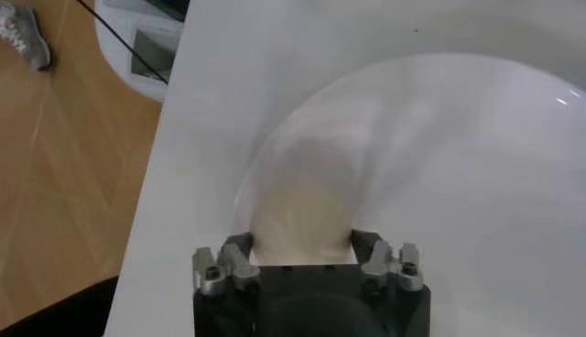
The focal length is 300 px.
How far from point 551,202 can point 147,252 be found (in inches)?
13.15

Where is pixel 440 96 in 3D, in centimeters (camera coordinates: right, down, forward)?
(11.0, -5.8, 22.6)

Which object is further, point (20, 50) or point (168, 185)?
point (20, 50)

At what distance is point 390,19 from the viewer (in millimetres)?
249

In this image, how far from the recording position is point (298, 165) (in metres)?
0.24

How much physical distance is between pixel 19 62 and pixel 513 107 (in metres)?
1.65

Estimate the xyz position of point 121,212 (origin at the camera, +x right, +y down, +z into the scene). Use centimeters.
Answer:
(-65.2, 14.7, 112.7)

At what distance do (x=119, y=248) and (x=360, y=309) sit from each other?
1232 millimetres

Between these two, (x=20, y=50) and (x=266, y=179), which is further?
(x=20, y=50)

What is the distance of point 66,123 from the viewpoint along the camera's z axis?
1.17 metres

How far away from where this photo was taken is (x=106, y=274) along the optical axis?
44.73 inches

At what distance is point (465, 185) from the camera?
232mm

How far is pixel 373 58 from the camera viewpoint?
25.1cm

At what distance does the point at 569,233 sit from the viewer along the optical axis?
22.0 centimetres

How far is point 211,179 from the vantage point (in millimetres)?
269

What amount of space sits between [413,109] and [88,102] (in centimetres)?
130.1

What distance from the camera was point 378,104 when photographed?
232 mm

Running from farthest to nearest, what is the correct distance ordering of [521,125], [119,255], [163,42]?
[119,255] → [163,42] → [521,125]

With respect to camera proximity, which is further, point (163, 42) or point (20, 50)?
point (20, 50)

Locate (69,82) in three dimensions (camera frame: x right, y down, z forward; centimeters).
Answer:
(-88.3, -35.5, 116.8)

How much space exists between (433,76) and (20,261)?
1.60 m

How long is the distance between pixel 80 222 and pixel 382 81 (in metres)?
1.31

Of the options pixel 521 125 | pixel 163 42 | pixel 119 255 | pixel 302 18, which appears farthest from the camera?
pixel 119 255
